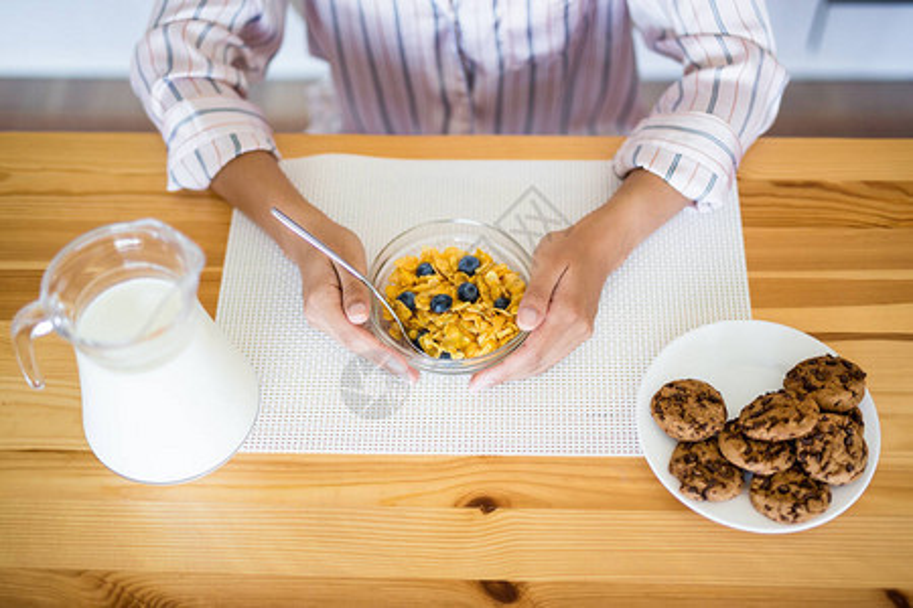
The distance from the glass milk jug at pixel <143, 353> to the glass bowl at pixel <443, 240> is 31.9 cm.
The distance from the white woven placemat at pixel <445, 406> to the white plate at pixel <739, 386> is 24.2 cm.
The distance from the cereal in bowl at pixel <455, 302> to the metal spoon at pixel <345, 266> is 9.6 cm.
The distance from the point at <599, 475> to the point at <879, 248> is 34.1 cm.
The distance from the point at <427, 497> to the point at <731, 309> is 31.2 cm.
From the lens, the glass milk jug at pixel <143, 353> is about 76.7 cm away.
